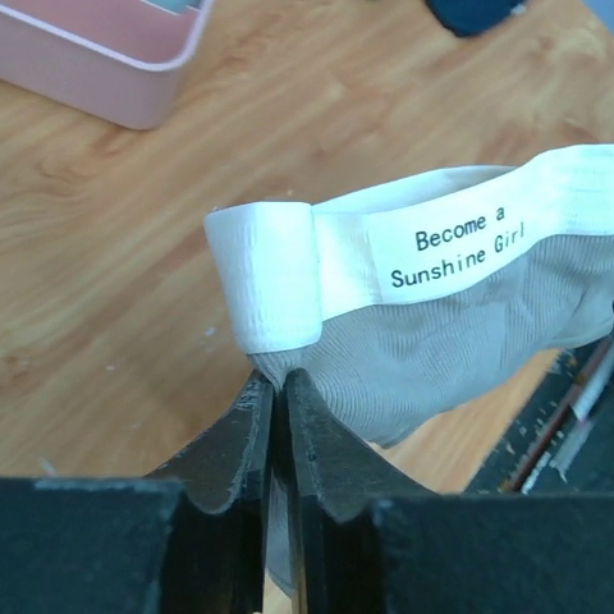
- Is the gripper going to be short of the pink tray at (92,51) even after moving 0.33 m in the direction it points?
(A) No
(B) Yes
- (A)
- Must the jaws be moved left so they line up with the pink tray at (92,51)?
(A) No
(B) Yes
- (B)
